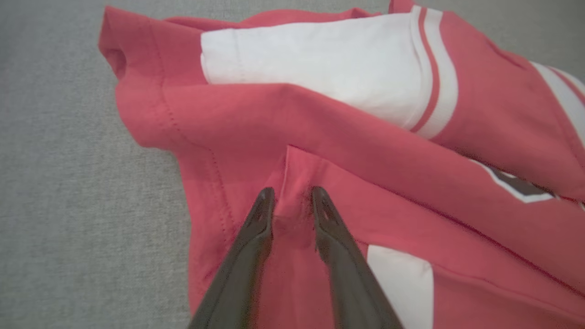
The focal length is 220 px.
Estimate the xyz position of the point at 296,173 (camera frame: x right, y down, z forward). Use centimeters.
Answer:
(0.2, 0.0, 10.2)

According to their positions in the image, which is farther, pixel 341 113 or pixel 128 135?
pixel 128 135

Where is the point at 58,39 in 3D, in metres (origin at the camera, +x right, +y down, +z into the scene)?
(-0.175, -0.101, 0.155)

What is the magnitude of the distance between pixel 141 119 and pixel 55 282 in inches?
3.40

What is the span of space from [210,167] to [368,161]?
0.075m

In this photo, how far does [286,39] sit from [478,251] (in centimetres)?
13.6

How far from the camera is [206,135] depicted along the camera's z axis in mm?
101

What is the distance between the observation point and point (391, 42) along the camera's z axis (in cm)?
11.0

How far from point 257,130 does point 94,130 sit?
100 millimetres

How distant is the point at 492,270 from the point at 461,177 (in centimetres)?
4.6

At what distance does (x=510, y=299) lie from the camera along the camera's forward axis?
9.3 centimetres

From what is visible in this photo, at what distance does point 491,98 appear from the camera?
0.334 feet

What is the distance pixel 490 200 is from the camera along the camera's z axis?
8.9 centimetres

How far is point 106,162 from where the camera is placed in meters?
0.117

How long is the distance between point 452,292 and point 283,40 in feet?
0.465

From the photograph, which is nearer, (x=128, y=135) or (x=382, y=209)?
(x=382, y=209)

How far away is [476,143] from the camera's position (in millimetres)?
103

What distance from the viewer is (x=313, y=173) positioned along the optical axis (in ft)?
0.342

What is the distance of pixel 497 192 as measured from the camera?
8.7 cm

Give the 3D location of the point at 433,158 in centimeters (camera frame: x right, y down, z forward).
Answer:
(5.9, -0.7, 9.2)

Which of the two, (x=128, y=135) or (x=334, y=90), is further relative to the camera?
(x=128, y=135)
